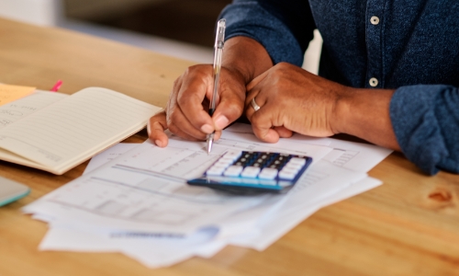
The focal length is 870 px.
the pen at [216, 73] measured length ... 0.149 metres
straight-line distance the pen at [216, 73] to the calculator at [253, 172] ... 0.162 metres
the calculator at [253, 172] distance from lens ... 0.842 metres
